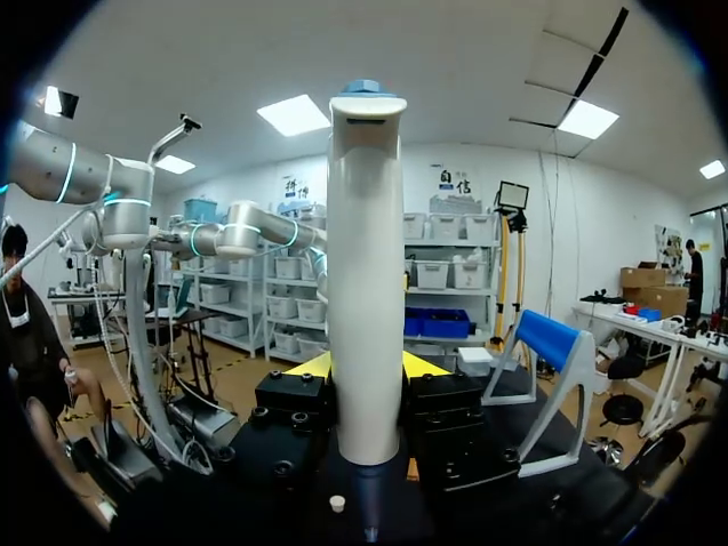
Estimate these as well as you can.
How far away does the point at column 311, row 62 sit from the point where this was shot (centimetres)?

127.3 cm

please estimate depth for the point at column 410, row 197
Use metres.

2.592 m

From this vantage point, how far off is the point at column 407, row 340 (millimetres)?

2387 mm

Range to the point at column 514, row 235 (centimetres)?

224.0 cm

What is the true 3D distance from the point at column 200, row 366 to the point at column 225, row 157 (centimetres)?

282.2 cm

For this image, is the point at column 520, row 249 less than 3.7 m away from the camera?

Yep

